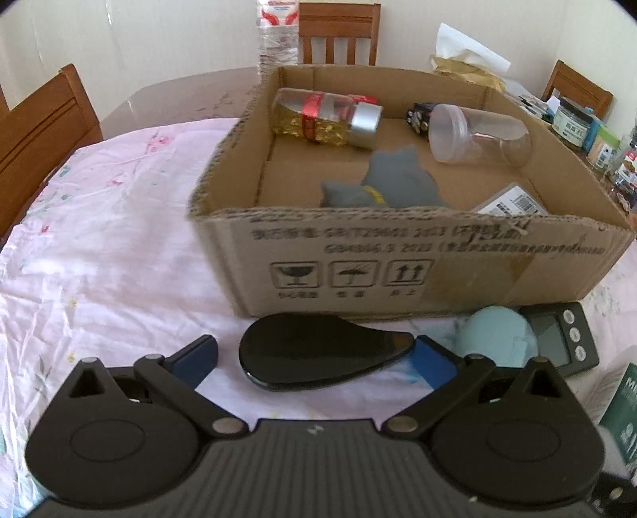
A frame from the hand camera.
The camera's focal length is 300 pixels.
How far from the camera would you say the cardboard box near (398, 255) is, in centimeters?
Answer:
It's roughly 11.4 cm from the lens.
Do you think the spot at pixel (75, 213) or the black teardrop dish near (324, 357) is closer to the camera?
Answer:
Pretty sure it's the black teardrop dish near (324, 357).
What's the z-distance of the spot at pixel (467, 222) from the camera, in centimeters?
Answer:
Roughly 9.9 cm from the viewpoint.
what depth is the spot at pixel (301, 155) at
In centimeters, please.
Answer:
That's 23.6 cm.
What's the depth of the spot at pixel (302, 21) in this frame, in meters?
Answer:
I'd say 0.806 m.
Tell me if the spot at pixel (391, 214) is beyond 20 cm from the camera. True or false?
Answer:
false
